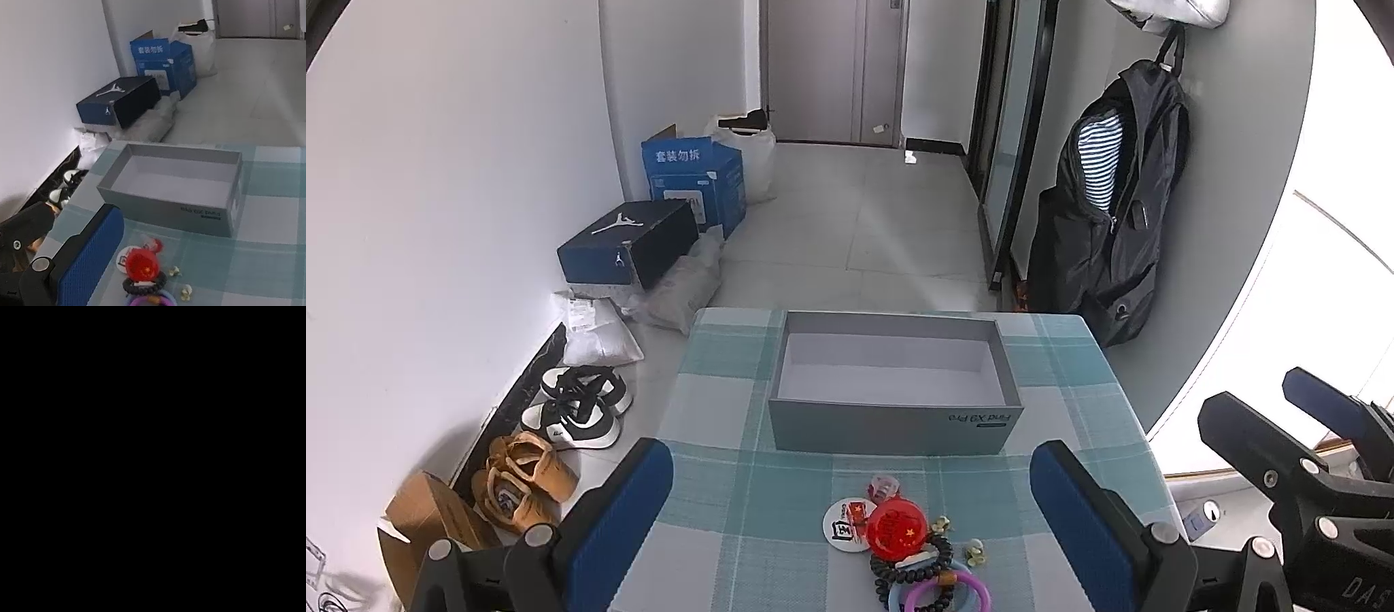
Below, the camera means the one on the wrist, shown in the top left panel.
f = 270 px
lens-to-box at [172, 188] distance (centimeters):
40.0
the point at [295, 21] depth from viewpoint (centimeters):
192.0
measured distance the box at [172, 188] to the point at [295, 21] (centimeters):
230.5
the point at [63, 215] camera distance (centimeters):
42.1
